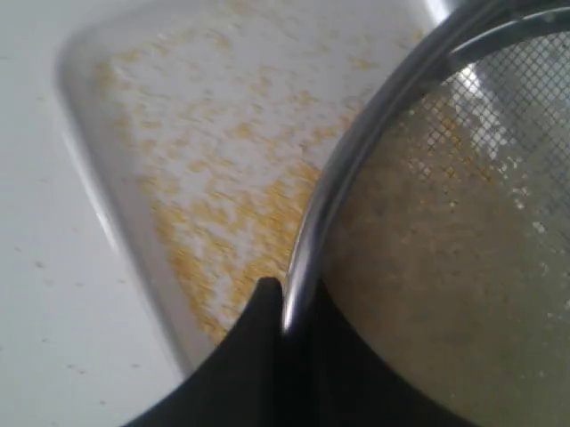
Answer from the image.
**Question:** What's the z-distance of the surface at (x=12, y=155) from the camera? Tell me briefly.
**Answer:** The estimated depth of the surface at (x=12, y=155) from the camera is 21.2 centimeters.

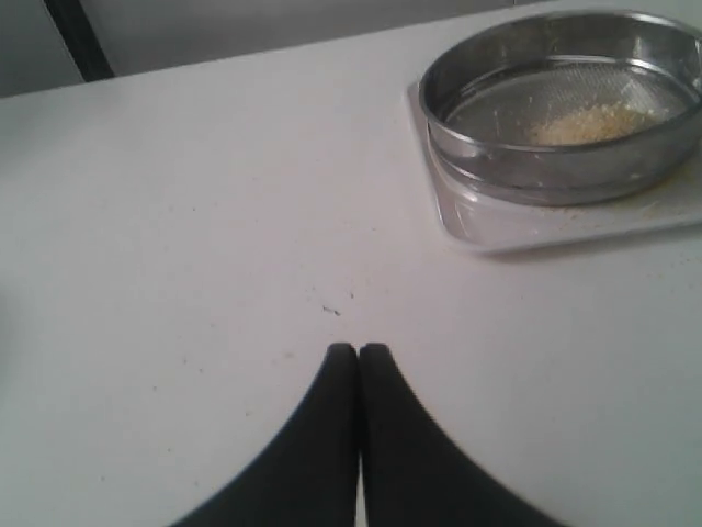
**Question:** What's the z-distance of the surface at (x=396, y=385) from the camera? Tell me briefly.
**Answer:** The estimated depth of the surface at (x=396, y=385) from the camera is 9.6 centimeters.

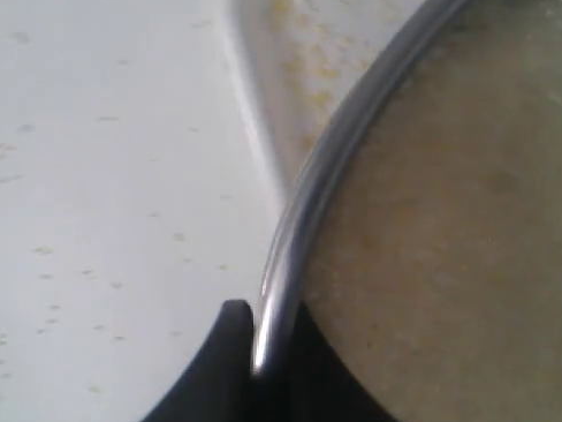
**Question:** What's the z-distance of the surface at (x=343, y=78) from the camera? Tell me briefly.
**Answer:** The estimated depth of the surface at (x=343, y=78) from the camera is 22.0 centimeters.

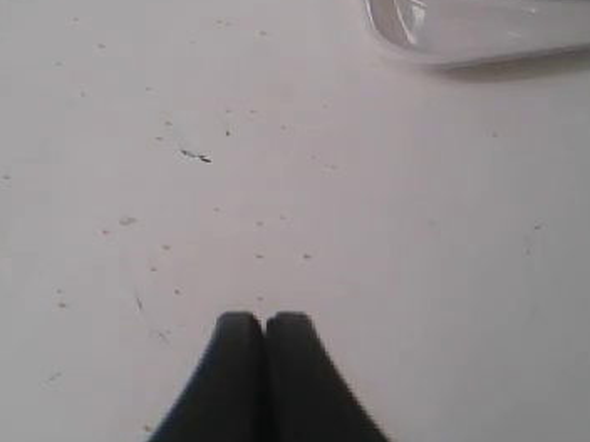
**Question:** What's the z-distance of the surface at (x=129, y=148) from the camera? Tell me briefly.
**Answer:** The estimated depth of the surface at (x=129, y=148) from the camera is 32.8 centimeters.

